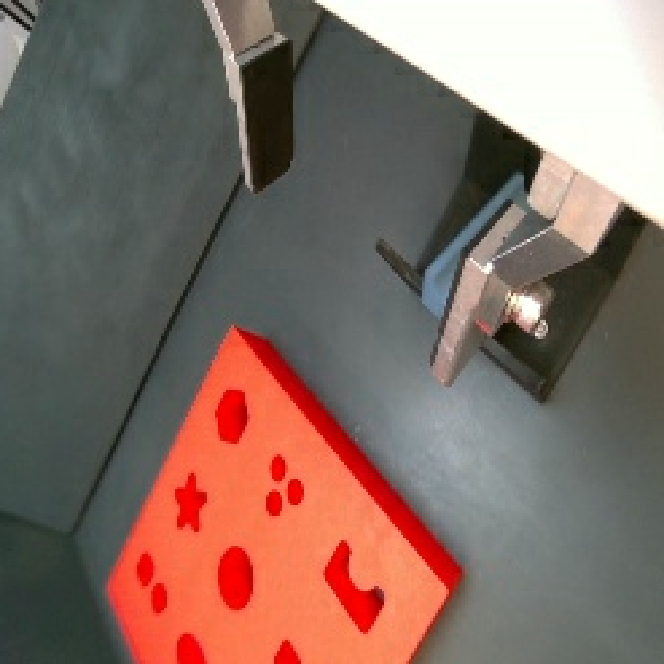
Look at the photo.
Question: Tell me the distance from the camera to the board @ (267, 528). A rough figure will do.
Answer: About 32 centimetres.

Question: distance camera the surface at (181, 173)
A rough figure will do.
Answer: About 43 centimetres.

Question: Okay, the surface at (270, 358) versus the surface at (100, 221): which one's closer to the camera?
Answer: The surface at (270, 358).

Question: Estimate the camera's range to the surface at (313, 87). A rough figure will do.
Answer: About 42 centimetres.

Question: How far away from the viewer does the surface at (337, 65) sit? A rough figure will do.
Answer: About 41 centimetres.

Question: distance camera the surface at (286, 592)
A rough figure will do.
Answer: About 30 centimetres.

